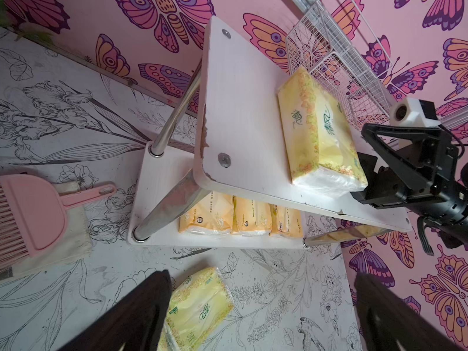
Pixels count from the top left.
> How far past the fingertips, in the pointing direction, is the pink hand brush?
17.5 cm.
> Which way, and how far, should the hand shift sideways to be centered on the pink hand brush?
35.5 cm left.
